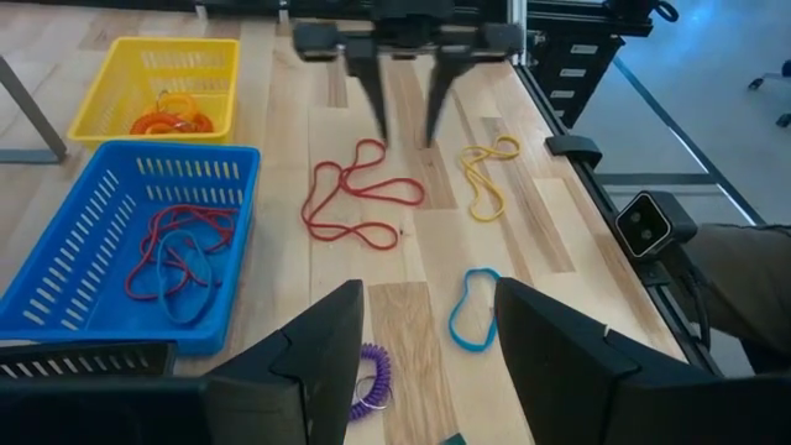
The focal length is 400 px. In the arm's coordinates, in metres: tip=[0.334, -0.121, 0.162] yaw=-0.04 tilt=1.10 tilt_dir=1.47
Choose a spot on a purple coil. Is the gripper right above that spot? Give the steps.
Purple coil: at (372, 352)
Going straight down, the gripper lands: below the picture
Gap right in the picture ≈ -0.011 m
Gap up in the picture ≈ 0.058 m
Picture right, in the arm's axes = (cos(yaw), sin(yaw)) = (cos(-0.04), sin(-0.04)) = (0.999, -0.040)
Picture up, in the arm's axes = (-sin(yaw), cos(yaw)) = (0.040, 0.999)
Move = gap right × picture right + gap up × picture up = -0.011 × (0.999, -0.040) + 0.058 × (0.040, 0.999) = (-0.009, 0.058) m
New position = tip + move = (0.334, -0.121) + (-0.009, 0.058) = (0.325, -0.063) m
Distance to move = √((-0.009)² + 0.058²) = 0.059 m
Lined up (within 0.02 m)? 0.059 ≥ 0.02, so no
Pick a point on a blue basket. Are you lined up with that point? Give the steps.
Blue basket: at (67, 303)
Going straight down, the gripper lands: below the picture
Gap right in the picture ≈ -0.202 m
Gap up in the picture ≈ 0.072 m
Picture right, in the arm's axes = (cos(yaw), sin(yaw)) = (cos(-0.04), sin(-0.04)) = (0.999, -0.040)
Picture up, in the arm's axes = (-sin(yaw), cos(yaw)) = (0.040, 0.999)
Move = gap right × picture right + gap up × picture up = -0.202 × (0.999, -0.040) + 0.072 × (0.040, 0.999) = (-0.199, 0.080) m
New position = tip + move = (0.334, -0.121) + (-0.199, 0.080) = (0.135, -0.041) m
Distance to move = √((-0.199)² + 0.080²) = 0.214 m
Lined up (within 0.02 m)? 0.214 ≥ 0.02, so no
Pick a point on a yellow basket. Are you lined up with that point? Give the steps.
Yellow basket: at (152, 66)
Going straight down, the gripper lands: below the picture
Gap right in the picture ≈ -0.244 m
Gap up in the picture ≈ 0.326 m
Picture right, in the arm's axes = (cos(yaw), sin(yaw)) = (cos(-0.04), sin(-0.04)) = (0.999, -0.040)
Picture up, in the arm's axes = (-sin(yaw), cos(yaw)) = (0.040, 0.999)
Move = gap right × picture right + gap up × picture up = -0.244 × (0.999, -0.040) + 0.326 × (0.040, 0.999) = (-0.231, 0.335) m
New position = tip + move = (0.334, -0.121) + (-0.231, 0.335) = (0.103, 0.214) m
Distance to move = √((-0.231)² + 0.335²) = 0.407 m
Lined up (within 0.02 m)? 0.407 ≥ 0.02, so no
